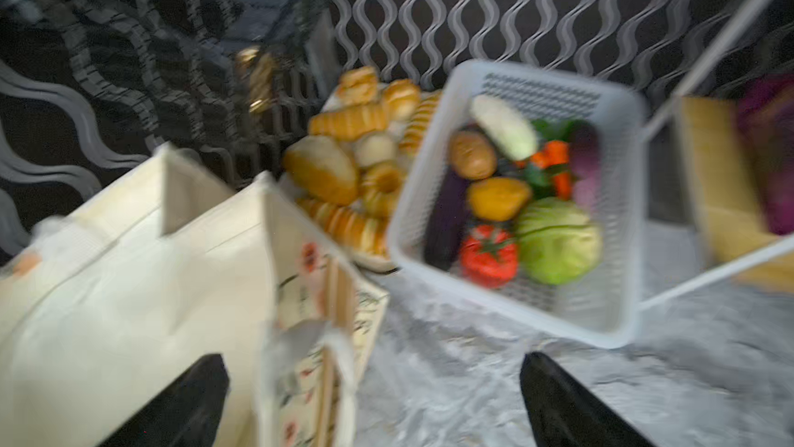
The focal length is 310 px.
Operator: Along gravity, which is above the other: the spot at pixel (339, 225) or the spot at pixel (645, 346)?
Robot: The spot at pixel (339, 225).
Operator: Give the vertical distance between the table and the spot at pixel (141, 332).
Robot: 20.3 centimetres.
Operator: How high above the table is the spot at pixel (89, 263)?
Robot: 25.1 centimetres.
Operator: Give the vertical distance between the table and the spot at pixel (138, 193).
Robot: 28.1 centimetres.
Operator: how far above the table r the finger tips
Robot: 34.1 centimetres.
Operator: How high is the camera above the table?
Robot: 44.7 centimetres.
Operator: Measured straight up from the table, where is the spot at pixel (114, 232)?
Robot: 26.3 centimetres.
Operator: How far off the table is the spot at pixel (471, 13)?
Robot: 14.8 centimetres.
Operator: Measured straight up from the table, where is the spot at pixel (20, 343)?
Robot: 22.7 centimetres.
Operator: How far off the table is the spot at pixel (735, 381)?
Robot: 0.0 centimetres.
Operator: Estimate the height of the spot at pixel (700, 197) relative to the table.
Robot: 16.2 centimetres.
